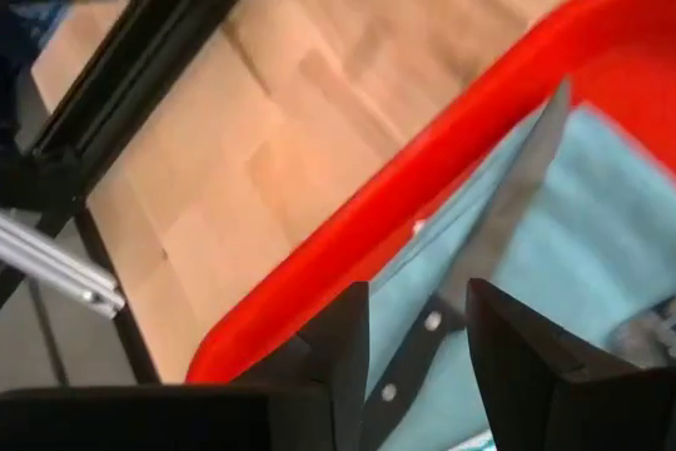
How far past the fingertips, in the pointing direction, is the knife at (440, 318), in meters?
Ignoring sideways offset, the knife at (440, 318) is ahead of the fingertips along the approach axis by 0.067 m.
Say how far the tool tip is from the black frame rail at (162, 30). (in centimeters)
The straight-line distance between the gripper tips and the black frame rail at (162, 30) is 30.5 cm.
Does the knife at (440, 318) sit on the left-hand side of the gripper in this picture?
No.
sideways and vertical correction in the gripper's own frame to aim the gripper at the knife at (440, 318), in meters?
The in-plane displacement from the gripper axis to the knife at (440, 318) amounts to 0.019 m right and 0.050 m down.
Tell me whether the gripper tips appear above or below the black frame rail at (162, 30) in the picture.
In the picture, the gripper tips are below the black frame rail at (162, 30).
